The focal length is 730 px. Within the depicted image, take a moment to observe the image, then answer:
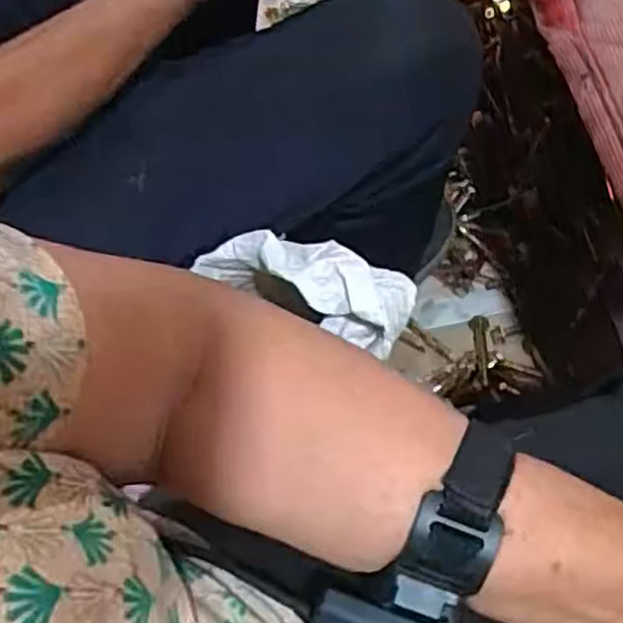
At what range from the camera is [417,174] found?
1.723 ft

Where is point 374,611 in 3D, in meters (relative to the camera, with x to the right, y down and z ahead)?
(0.030, 0.123, 0.329)

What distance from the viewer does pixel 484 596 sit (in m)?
0.315

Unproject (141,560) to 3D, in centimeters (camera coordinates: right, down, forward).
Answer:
(-5.6, 8.6, 29.8)

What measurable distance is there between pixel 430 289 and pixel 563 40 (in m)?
0.435

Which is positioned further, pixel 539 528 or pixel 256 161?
pixel 256 161

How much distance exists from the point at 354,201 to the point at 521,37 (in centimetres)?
56.7

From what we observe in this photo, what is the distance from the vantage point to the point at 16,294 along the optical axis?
0.885 feet

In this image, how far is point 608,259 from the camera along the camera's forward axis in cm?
92.1

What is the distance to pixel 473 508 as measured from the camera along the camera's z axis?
0.306 meters

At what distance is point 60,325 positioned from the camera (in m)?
0.280

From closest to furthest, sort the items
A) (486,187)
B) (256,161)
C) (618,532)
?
(618,532)
(256,161)
(486,187)

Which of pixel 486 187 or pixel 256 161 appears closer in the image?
pixel 256 161

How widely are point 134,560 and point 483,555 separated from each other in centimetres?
13.1

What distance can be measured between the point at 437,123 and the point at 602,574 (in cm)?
30.9

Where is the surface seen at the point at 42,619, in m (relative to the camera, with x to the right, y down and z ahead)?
(-0.075, 0.088, 0.254)

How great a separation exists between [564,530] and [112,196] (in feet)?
1.045

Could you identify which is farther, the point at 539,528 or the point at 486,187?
the point at 486,187

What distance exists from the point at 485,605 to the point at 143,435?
15.8 centimetres

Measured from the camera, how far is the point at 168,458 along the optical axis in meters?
0.341

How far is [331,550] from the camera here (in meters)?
0.334

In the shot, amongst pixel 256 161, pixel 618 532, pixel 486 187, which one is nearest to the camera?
pixel 618 532

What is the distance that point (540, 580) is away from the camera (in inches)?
11.92
